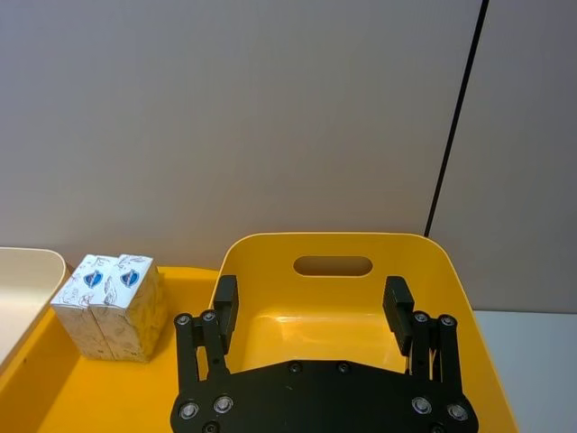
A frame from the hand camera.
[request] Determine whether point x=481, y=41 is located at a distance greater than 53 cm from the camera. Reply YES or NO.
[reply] NO
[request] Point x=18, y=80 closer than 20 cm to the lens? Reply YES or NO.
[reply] NO
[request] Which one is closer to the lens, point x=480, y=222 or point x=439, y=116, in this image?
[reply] Should be point x=439, y=116.
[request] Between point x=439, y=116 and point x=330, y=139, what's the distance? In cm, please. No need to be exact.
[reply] Approximately 8 cm.
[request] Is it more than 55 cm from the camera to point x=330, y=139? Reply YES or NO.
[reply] NO
